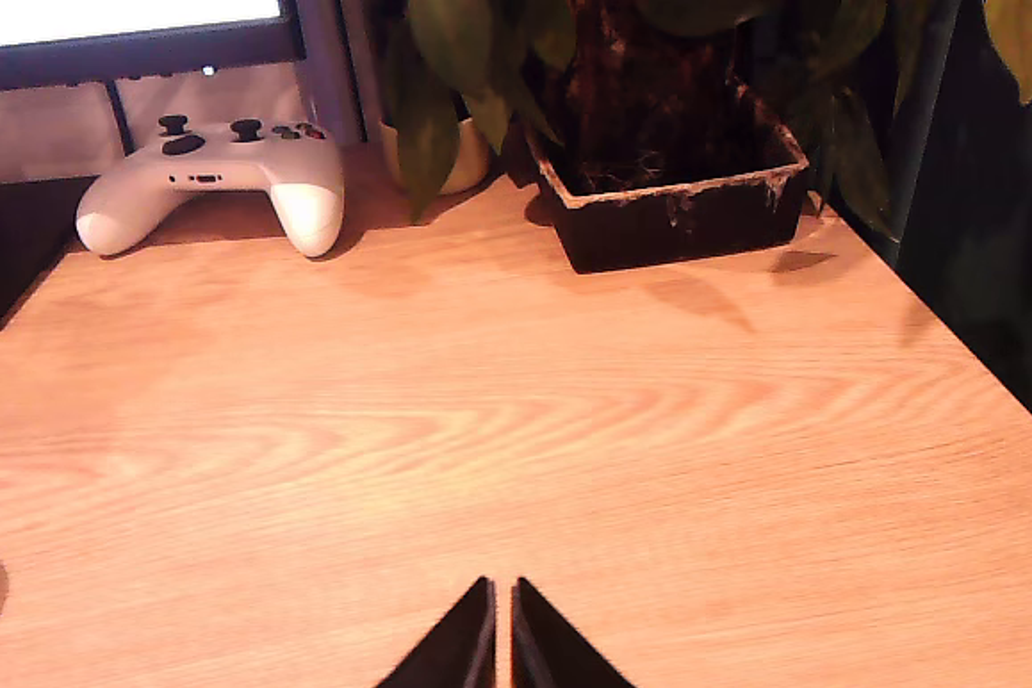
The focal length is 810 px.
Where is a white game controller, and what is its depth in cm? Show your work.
Pixel: (289, 161)
Opposite edges: (93, 184), (343, 187)
Apparent size = sqrt((343 - 93)^2 + (187 - 184)^2) = 250 px
Physical size ≈ 15.1 cm
Distance = focal length * physical size / apparent size = 810 * 15.1 / 250 = 48.9 cm
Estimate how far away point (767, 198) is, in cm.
39.5
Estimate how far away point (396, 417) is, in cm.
34.2
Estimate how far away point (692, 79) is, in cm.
44.3
